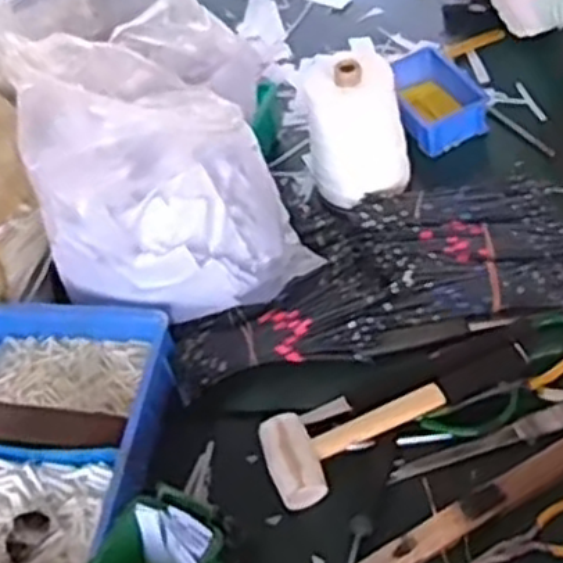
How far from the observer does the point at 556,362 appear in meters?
0.874

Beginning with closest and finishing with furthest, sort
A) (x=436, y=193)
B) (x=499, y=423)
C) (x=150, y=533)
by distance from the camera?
(x=150, y=533) → (x=499, y=423) → (x=436, y=193)

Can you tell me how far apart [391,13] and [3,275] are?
2.265 ft

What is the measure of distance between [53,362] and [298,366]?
0.239 m

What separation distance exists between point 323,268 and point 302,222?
0.066 m

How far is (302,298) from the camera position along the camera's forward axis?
3.124ft

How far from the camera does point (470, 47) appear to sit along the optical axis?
48.34 inches

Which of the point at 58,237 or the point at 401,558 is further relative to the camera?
the point at 58,237

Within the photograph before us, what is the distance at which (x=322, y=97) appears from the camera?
0.986m

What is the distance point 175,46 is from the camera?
0.930m

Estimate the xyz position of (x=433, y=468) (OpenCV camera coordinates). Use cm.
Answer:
(13.8, 16.8, 82.3)

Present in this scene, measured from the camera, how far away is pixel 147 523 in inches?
29.02

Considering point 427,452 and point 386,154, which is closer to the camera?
point 427,452

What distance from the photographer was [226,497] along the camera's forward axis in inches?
34.09

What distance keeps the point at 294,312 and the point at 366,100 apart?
25.2 centimetres

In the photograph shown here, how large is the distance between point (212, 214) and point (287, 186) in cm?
25.4

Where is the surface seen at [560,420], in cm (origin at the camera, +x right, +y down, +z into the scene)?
(26.2, 13.1, 83.7)

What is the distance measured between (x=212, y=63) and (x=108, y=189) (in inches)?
7.26

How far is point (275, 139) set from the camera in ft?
3.836

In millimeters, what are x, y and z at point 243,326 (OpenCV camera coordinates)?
(-37, 45, 935)

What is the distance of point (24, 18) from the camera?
3.783ft

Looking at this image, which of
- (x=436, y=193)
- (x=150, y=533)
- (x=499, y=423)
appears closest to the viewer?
(x=150, y=533)

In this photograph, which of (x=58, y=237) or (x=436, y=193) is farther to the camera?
(x=436, y=193)
